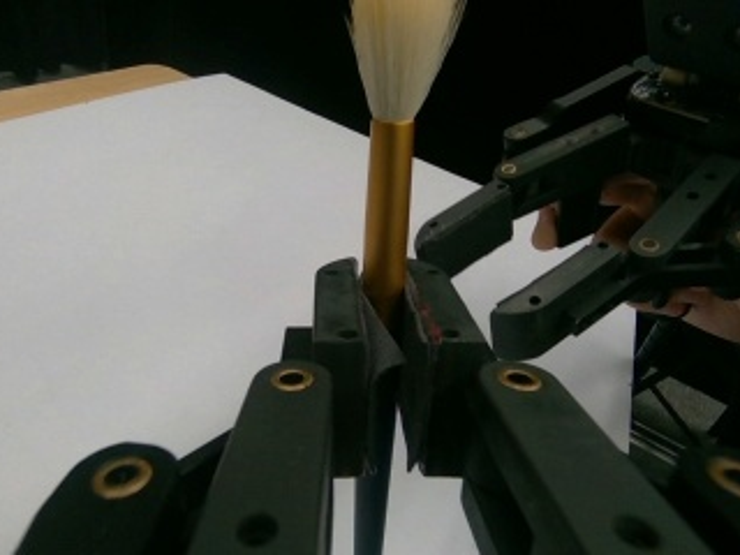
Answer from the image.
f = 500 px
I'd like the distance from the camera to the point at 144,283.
28.8 cm
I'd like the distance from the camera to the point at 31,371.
22.1 cm
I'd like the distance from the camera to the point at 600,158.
19.4 cm
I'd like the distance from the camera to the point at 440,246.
17.5 cm
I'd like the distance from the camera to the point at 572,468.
5.7 cm
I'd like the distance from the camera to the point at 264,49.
103.4 cm
